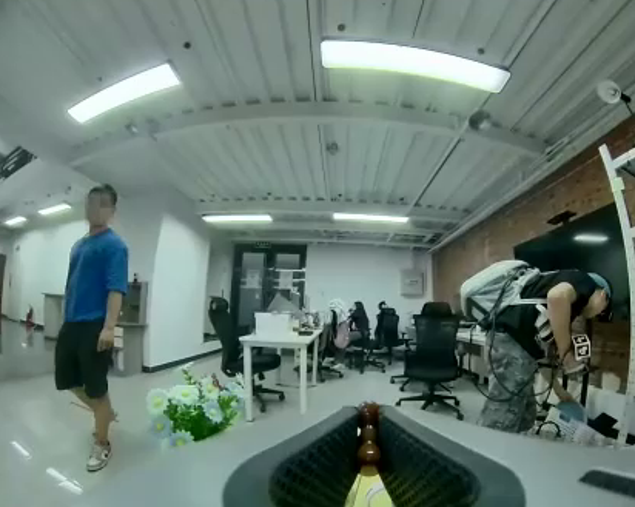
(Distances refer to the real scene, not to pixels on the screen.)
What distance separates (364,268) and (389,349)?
184.1cm

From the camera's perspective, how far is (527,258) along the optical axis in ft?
5.712

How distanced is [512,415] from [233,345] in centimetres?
235.7

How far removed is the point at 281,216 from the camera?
4.971m

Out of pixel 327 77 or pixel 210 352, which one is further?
pixel 210 352

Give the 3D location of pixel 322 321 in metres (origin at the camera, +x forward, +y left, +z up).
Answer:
(3.655, -0.067, -1.082)

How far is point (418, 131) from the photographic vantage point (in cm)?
238.8

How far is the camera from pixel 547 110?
1510mm

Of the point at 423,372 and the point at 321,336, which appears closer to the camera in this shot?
the point at 423,372

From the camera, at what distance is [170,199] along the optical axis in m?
3.697

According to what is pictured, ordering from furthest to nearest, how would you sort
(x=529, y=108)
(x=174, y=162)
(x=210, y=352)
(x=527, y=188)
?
(x=210, y=352), (x=174, y=162), (x=527, y=188), (x=529, y=108)

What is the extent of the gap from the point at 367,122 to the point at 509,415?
247.3 cm

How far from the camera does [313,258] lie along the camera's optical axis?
5.260 metres

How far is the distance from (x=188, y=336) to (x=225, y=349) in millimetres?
2435

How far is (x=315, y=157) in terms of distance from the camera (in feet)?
10.225

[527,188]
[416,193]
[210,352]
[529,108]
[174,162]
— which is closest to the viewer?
[529,108]

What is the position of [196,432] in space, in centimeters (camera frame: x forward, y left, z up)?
(27.1, 19.0, -24.8)

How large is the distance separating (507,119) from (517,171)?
864 millimetres

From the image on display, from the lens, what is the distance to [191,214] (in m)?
4.300

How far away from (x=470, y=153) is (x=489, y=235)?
55.09 inches

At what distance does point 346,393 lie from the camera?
2611mm

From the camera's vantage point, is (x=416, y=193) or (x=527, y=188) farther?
(x=416, y=193)

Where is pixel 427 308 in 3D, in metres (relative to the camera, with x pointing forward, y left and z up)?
(2.416, -1.251, -0.617)
